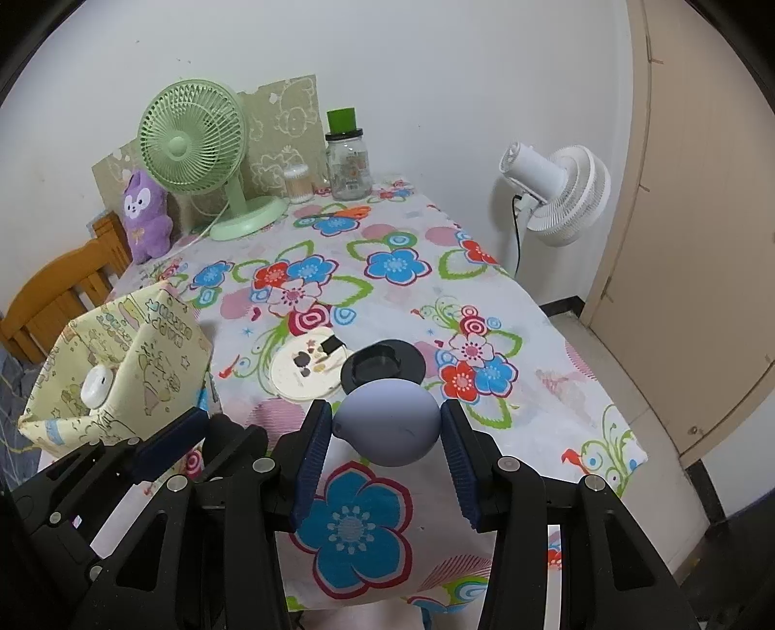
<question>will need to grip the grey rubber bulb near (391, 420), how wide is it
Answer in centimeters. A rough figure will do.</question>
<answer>About 4 centimeters.</answer>
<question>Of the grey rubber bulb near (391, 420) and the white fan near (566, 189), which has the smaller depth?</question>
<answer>Pretty sure it's the grey rubber bulb.</answer>
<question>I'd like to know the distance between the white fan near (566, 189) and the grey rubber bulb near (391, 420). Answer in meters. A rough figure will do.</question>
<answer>My estimate is 0.70 meters.</answer>
